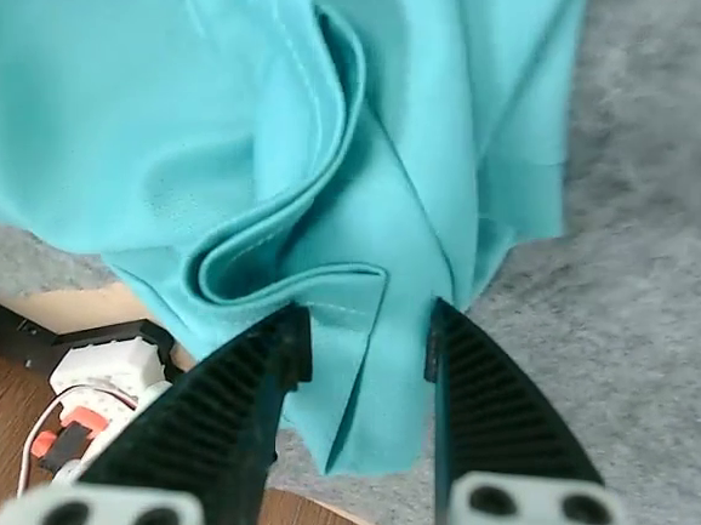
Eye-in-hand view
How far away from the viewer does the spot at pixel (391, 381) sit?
About 14.9 centimeters.
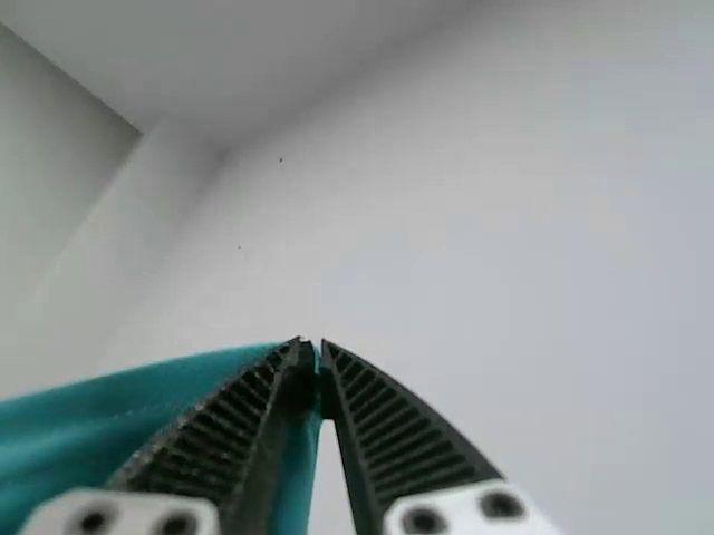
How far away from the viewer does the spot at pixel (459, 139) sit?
About 58.4 centimeters.
